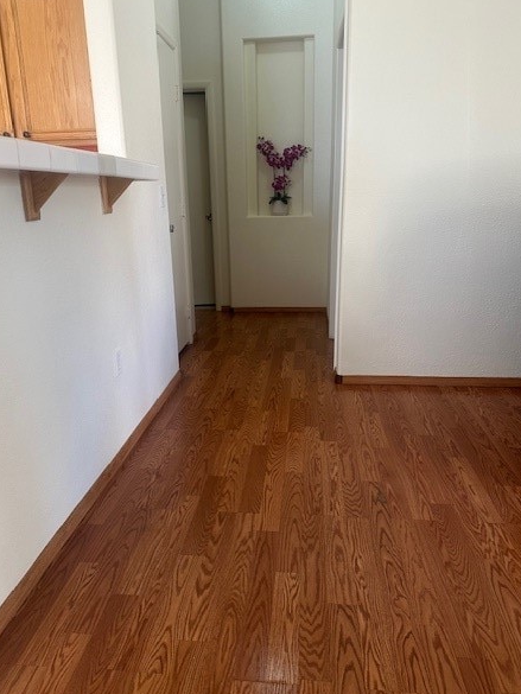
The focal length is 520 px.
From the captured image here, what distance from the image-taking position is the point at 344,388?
10.2ft

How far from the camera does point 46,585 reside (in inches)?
62.0

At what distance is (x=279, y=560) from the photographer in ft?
5.44

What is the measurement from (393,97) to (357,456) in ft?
6.06

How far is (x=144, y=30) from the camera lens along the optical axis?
2.69m

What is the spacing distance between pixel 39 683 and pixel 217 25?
4.84 meters

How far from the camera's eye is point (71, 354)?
1848mm

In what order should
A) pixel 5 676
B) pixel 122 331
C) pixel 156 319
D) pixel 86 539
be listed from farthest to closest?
pixel 156 319 > pixel 122 331 > pixel 86 539 > pixel 5 676

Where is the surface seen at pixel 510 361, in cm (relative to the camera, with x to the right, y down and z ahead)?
(146, 8, 303)

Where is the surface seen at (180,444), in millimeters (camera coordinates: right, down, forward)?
(-379, 463, 2455)

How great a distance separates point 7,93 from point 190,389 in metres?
1.89

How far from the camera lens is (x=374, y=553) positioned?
1691 mm

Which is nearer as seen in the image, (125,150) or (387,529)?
(387,529)

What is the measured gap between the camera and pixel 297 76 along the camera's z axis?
4618 millimetres

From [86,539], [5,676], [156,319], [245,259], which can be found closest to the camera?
[5,676]

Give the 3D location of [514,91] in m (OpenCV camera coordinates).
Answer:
(1.29, -1.29, 2.64)

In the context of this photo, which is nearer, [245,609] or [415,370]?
[245,609]

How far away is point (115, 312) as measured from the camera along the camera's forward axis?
7.43 feet

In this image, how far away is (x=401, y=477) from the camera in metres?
2.13

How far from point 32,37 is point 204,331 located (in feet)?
8.02

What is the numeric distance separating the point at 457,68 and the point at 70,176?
2019 millimetres

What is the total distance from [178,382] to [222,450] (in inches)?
38.1
